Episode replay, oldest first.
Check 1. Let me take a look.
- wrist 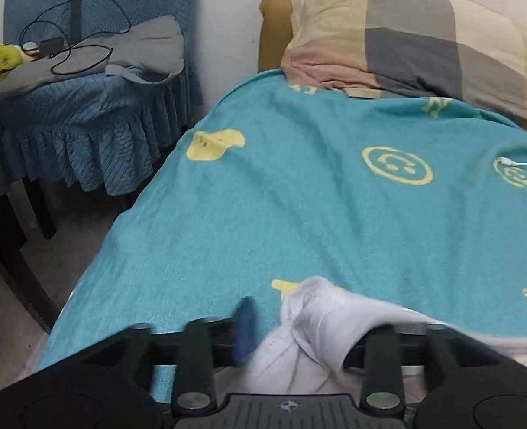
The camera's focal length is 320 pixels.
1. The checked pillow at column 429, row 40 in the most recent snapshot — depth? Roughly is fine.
Around 410 mm
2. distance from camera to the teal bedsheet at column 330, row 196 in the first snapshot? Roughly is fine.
Around 209 mm
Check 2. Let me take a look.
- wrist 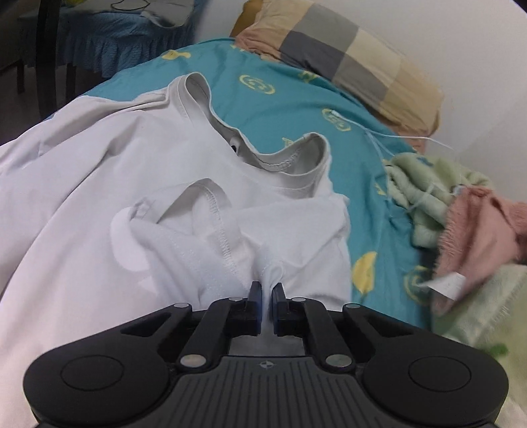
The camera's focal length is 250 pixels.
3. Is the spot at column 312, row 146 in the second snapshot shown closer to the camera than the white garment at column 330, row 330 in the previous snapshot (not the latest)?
No
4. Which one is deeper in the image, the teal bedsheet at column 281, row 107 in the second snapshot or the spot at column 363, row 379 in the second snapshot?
The teal bedsheet at column 281, row 107 in the second snapshot
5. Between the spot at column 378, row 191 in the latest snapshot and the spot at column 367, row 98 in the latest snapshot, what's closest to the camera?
The spot at column 378, row 191 in the latest snapshot
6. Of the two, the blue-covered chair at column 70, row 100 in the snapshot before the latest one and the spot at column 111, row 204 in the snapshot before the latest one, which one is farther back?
The spot at column 111, row 204 in the snapshot before the latest one
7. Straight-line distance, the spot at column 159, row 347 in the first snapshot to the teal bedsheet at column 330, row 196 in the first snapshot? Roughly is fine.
Around 152 mm
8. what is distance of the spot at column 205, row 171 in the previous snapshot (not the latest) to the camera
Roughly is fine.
Around 239 mm
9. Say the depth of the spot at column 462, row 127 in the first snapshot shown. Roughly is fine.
Around 322 mm
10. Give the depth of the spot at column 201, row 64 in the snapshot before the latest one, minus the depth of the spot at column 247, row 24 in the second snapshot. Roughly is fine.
158 mm
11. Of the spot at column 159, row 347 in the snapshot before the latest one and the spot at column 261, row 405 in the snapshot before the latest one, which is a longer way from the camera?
The spot at column 159, row 347 in the snapshot before the latest one
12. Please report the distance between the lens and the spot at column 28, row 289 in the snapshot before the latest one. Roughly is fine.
Around 457 mm
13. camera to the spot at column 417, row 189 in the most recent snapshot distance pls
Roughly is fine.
Around 450 mm
